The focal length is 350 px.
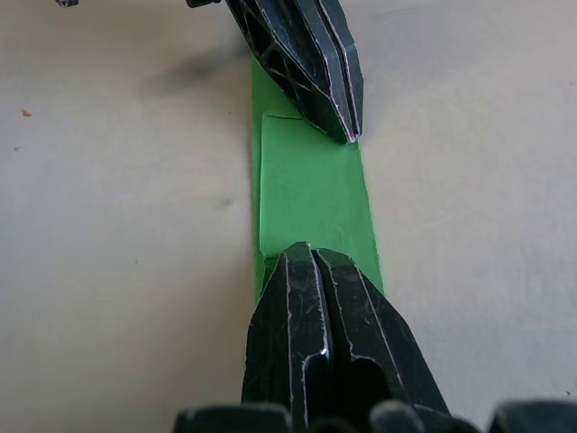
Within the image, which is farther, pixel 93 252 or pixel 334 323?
pixel 93 252

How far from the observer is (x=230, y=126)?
125 mm

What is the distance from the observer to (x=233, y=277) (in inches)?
3.97

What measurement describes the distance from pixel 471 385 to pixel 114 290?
0.10 meters

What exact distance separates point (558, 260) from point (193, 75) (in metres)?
0.14

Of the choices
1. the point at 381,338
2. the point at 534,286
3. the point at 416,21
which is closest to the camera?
the point at 381,338

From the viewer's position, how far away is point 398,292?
0.322ft

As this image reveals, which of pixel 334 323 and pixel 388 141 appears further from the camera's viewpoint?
pixel 388 141

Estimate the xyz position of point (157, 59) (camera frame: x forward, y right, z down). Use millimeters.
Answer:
(135, -51, -60)

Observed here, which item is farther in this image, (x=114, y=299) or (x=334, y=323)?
(x=114, y=299)

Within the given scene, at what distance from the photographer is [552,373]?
8.7cm

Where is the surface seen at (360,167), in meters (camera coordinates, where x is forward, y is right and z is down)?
(0.116, 0.023, -0.015)

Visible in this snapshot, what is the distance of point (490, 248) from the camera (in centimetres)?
10.2

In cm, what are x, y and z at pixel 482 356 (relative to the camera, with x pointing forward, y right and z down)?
(9.0, 5.0, 3.7)

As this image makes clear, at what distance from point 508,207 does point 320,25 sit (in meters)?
0.08

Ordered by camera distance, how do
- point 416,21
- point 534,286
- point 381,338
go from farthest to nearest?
point 416,21
point 534,286
point 381,338

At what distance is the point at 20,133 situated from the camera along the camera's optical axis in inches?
4.75

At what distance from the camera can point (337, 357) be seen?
2.38 inches

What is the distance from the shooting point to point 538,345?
0.09 metres

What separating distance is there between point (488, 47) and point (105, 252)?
154mm

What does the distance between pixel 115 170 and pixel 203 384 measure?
0.07 meters

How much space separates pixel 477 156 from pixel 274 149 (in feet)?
0.22

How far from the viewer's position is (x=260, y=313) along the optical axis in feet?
0.23
